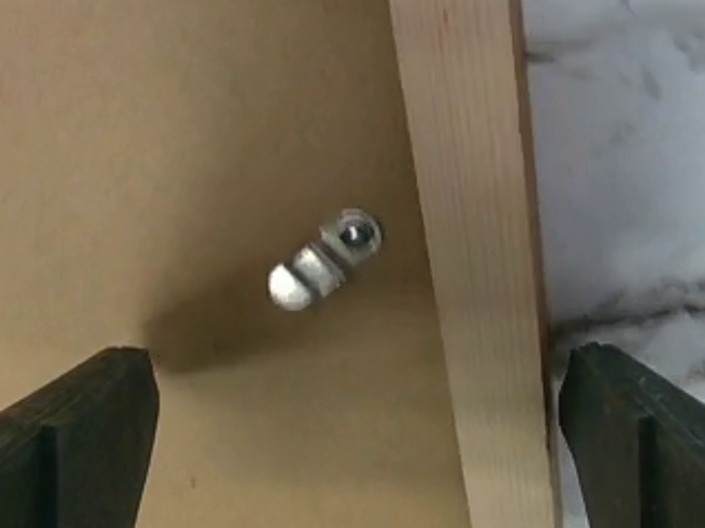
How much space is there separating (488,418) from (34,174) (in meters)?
0.085

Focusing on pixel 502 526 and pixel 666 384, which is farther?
pixel 502 526

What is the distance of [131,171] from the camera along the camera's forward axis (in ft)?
0.471

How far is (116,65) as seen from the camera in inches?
5.29

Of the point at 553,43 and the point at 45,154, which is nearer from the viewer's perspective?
the point at 553,43

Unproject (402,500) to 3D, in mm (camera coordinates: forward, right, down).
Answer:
(172, 10, 46)

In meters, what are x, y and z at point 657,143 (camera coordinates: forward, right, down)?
(0.129, 0.046, -0.018)

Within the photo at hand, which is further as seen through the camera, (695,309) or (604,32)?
(695,309)

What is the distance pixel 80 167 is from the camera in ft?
0.476

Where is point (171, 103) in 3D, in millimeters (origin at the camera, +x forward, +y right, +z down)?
(136, -28, -25)

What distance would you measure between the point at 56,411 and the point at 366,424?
6.5cm

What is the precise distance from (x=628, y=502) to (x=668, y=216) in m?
0.046

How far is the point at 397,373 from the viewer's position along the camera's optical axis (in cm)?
15.5

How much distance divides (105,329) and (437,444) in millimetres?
65

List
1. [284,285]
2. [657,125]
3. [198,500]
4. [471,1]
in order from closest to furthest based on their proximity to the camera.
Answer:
1. [471,1]
2. [657,125]
3. [284,285]
4. [198,500]

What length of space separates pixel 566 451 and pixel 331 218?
0.063m

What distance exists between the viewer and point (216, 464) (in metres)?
0.176

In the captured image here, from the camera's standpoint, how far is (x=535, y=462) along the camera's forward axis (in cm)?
14.2

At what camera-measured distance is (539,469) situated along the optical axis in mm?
143

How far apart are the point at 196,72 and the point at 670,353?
0.092 meters

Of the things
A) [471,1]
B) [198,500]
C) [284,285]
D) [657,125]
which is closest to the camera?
[471,1]

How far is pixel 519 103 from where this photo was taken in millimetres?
114

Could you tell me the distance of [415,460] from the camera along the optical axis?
6.50 inches
